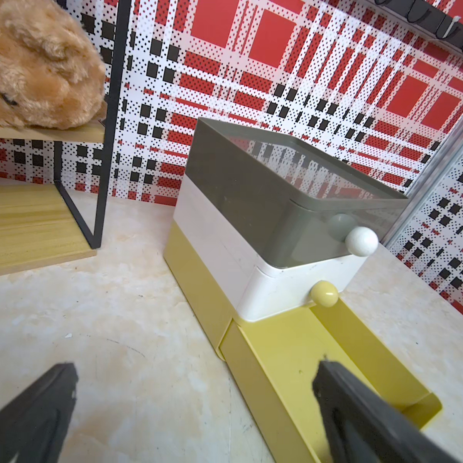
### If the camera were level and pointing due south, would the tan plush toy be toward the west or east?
east

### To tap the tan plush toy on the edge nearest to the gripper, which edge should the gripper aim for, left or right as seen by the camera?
right

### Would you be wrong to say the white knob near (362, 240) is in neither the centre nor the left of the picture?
no

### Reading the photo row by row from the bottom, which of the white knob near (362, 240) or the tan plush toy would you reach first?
the white knob

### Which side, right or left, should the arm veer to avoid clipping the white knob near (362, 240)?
left

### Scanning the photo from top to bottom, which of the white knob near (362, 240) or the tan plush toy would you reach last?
the white knob

